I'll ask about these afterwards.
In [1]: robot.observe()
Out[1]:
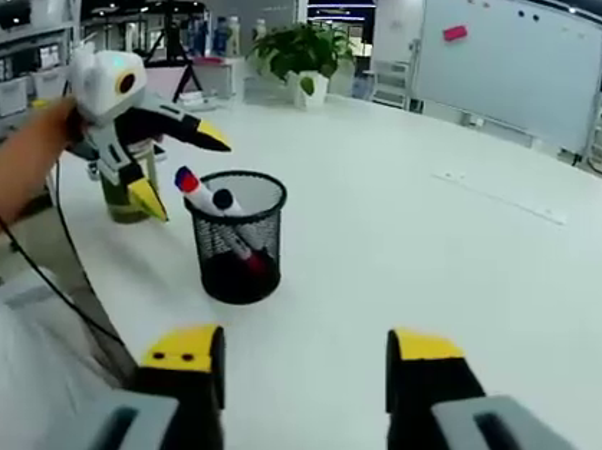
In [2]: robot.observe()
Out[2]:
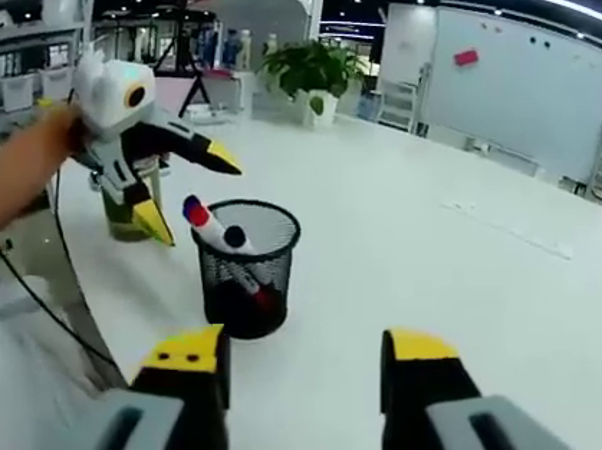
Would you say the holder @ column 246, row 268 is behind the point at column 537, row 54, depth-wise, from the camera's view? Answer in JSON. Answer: {"result": false}
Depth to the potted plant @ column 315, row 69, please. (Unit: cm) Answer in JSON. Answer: {"result_cm": 88.1}
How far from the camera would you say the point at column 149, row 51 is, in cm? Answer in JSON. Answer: {"result_cm": 440.5}
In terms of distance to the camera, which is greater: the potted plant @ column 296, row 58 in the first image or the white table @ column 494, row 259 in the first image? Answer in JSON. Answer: {"result": "potted plant"}
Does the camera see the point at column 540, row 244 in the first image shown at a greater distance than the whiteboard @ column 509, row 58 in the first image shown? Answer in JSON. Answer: {"result": false}
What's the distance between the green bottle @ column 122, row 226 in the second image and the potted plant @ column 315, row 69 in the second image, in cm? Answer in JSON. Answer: {"result_cm": 79.5}
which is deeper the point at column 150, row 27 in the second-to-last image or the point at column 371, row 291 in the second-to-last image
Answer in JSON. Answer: {"result": "point at column 150, row 27 in the second-to-last image"}
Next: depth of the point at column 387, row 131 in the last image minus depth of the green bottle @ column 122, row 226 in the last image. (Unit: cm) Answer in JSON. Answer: {"result_cm": 80.0}
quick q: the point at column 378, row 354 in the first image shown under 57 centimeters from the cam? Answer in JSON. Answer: {"result": true}
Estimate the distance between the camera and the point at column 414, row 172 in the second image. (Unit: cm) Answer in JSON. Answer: {"result_cm": 70.5}
